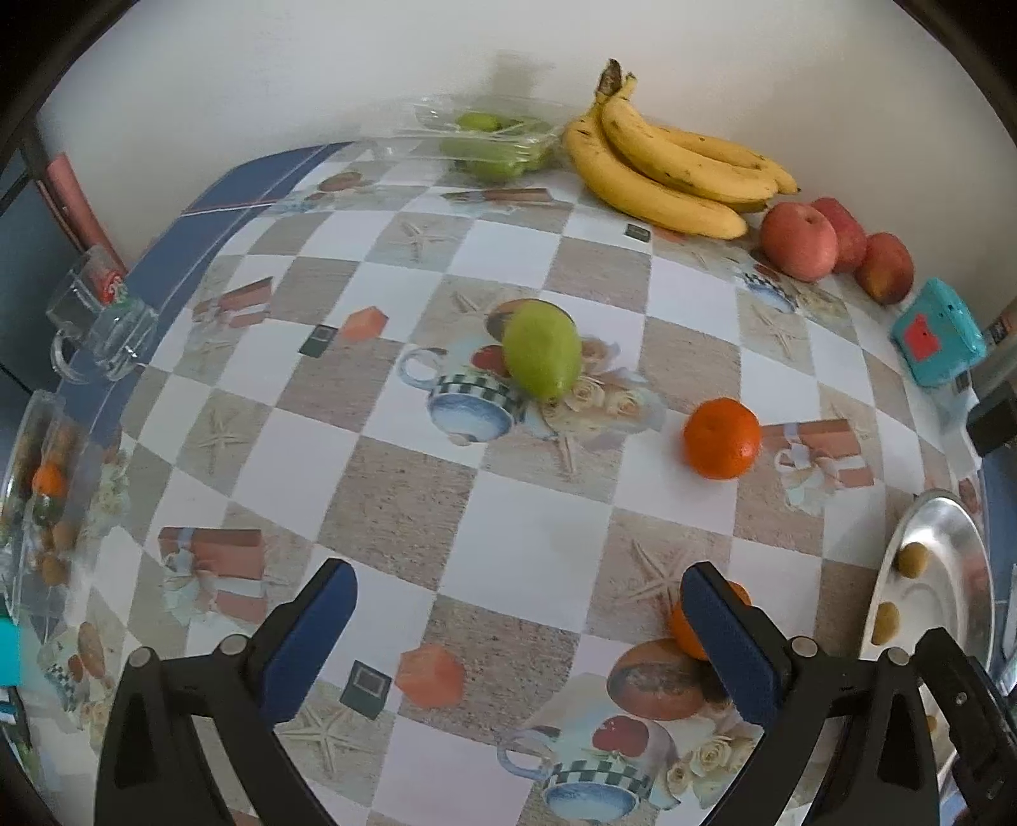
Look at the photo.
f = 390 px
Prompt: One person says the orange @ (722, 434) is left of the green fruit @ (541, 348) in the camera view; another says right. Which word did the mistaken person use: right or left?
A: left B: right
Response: A

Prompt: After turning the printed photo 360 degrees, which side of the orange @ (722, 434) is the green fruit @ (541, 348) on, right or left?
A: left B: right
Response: A

